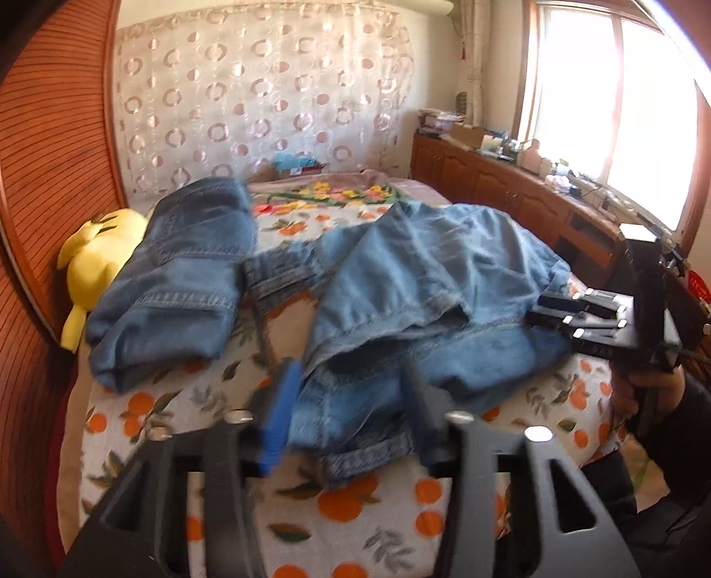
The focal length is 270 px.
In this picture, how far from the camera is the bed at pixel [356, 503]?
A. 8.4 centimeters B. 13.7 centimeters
B. 13.7 centimeters
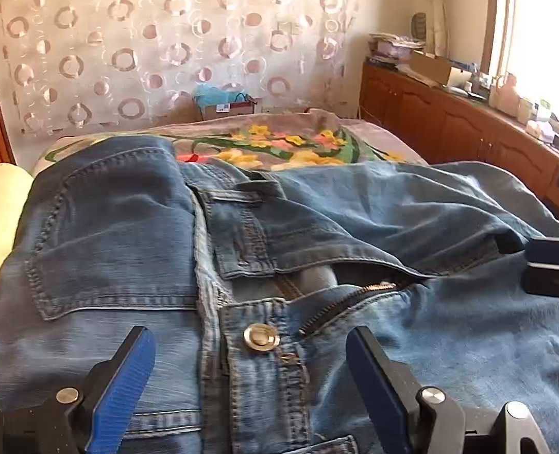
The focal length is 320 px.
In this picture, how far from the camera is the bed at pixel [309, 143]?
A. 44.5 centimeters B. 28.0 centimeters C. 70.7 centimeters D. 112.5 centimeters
D. 112.5 centimeters
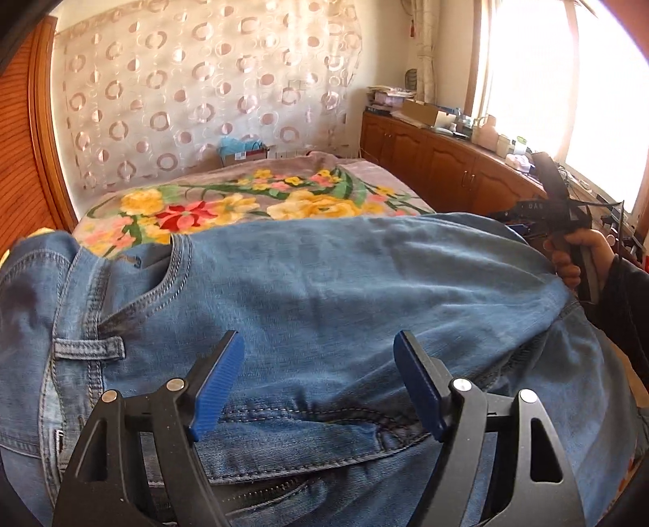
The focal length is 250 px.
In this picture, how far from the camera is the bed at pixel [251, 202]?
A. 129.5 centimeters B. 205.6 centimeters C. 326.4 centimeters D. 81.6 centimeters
D. 81.6 centimeters
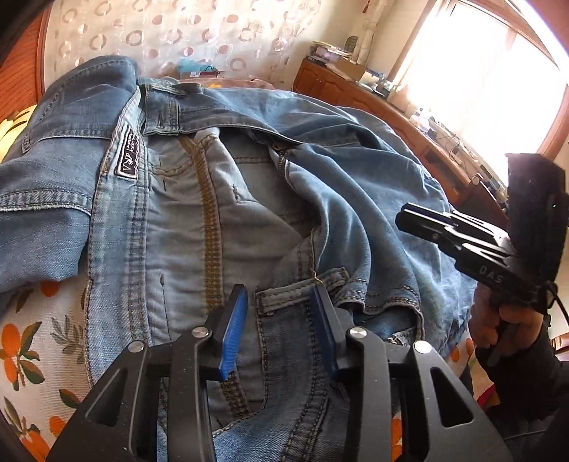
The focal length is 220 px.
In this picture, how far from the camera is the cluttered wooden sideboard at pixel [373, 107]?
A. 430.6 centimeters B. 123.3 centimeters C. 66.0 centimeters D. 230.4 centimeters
B. 123.3 centimeters
